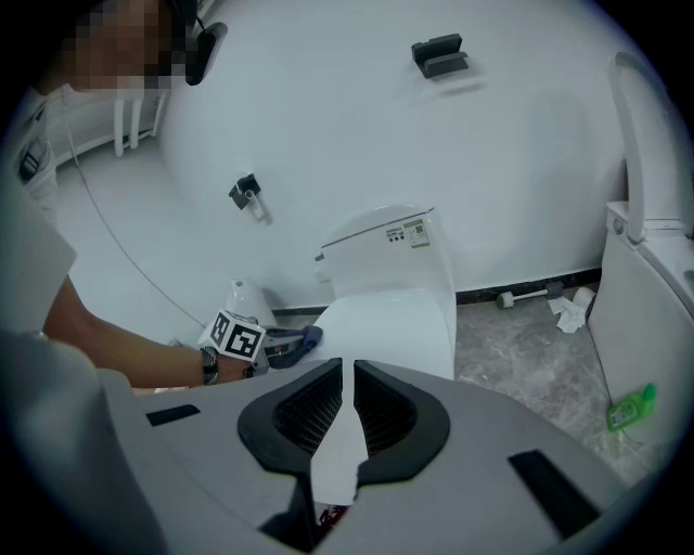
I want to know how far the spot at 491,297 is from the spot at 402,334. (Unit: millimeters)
The segment joining the spot at 491,297 and the spot at 402,334 has a length of 723 mm.
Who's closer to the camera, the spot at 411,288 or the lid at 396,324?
Between the lid at 396,324 and the spot at 411,288, the nearer to the camera turns out to be the lid at 396,324.
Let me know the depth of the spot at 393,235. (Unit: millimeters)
The camera sees the spot at 393,235 at a depth of 427 mm.
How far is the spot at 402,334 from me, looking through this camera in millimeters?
From the viewpoint of this photo, the spot at 402,334 is 297 mm away.
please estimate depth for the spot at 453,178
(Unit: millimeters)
From the viewpoint of this photo, the spot at 453,178 is 487 mm away.
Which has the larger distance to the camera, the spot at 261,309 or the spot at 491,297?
Checking the spot at 261,309 against the spot at 491,297, the farther from the camera turns out to be the spot at 261,309.
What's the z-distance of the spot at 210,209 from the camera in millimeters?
The distance from the camera to the spot at 210,209 comes out to 1075 mm.
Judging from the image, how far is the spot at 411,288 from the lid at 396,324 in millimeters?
Measured point to point, the spot at 411,288 and the lid at 396,324 are 178 mm apart.
